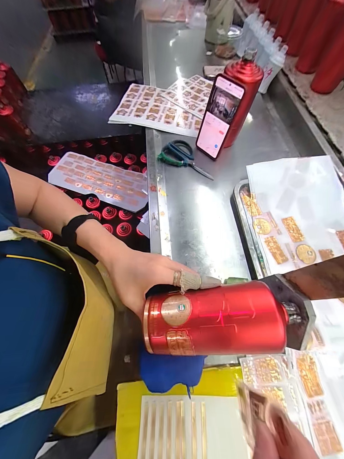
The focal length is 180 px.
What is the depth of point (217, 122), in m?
0.43
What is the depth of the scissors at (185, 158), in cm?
47.8
